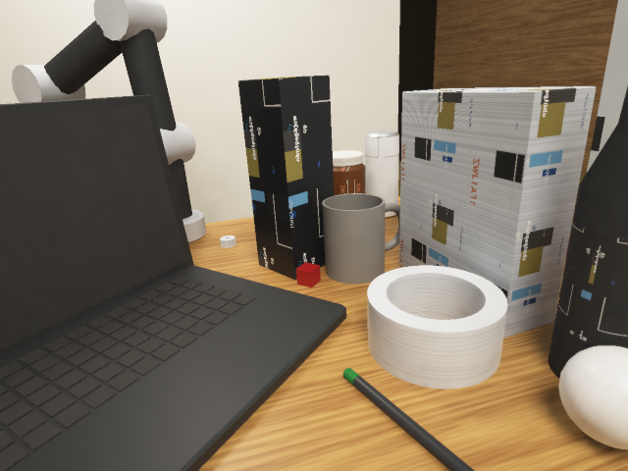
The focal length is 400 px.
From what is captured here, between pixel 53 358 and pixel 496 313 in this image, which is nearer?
pixel 496 313

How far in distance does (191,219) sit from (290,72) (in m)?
0.453

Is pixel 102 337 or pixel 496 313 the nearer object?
pixel 496 313

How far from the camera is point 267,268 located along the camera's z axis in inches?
19.56

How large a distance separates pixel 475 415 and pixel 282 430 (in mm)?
127

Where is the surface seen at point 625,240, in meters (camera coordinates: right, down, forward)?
(0.182, 0.003, 0.237)

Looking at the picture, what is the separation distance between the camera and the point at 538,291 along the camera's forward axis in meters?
0.338

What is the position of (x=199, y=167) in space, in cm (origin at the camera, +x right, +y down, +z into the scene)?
(-25.0, -14.9, 88.5)

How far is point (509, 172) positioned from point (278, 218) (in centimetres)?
24.1

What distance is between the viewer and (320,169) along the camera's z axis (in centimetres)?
45.5

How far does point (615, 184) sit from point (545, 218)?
0.080m

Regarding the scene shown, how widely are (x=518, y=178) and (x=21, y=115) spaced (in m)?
0.400

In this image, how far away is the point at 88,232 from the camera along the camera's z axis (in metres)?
0.386

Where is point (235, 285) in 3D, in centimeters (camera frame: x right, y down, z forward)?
(-8.5, 5.3, 43.5)

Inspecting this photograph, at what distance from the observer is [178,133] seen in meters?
0.561

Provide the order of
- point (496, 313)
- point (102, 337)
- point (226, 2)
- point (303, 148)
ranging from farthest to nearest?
point (226, 2), point (303, 148), point (102, 337), point (496, 313)

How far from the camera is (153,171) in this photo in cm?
44.1

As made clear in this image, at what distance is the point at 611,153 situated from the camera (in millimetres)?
240

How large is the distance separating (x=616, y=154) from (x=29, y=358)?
0.446 m

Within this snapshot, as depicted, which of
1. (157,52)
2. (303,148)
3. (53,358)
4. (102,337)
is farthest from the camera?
(157,52)

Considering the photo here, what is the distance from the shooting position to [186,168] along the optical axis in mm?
878

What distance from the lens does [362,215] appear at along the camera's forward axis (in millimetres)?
420
